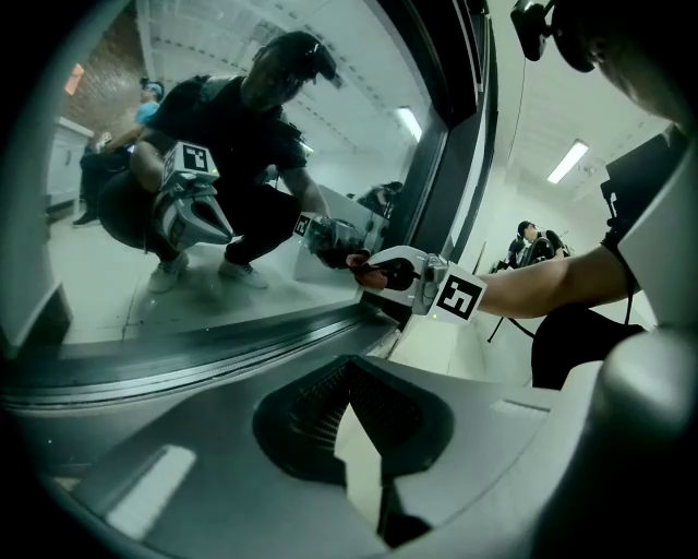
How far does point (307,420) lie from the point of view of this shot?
About 61 mm from the camera.
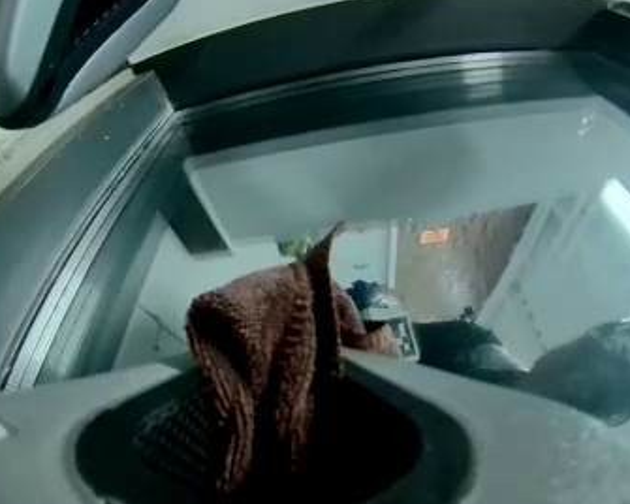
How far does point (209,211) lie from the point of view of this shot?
About 600 mm from the camera.
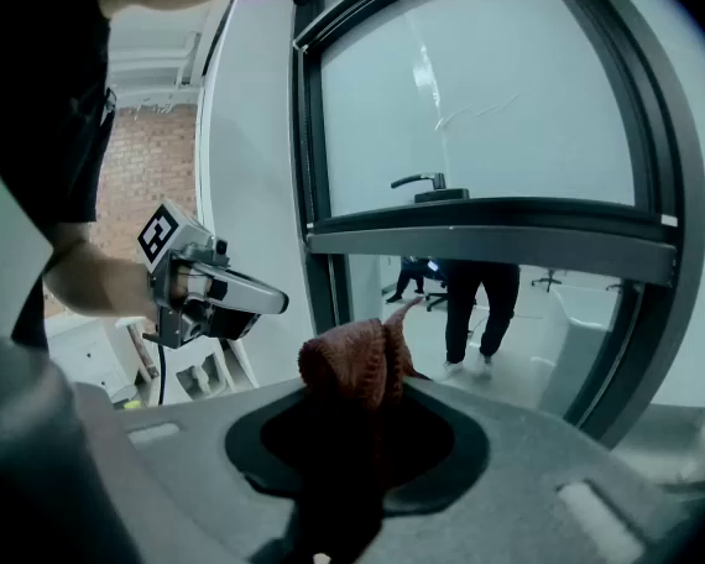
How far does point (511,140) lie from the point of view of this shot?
About 254 mm from the camera.
